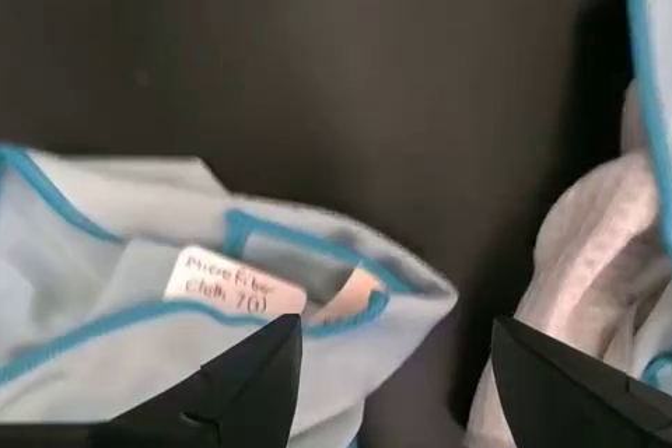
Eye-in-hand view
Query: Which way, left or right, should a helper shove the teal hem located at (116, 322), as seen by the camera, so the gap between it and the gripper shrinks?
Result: Right
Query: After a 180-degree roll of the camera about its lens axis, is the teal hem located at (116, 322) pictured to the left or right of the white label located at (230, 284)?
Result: Right
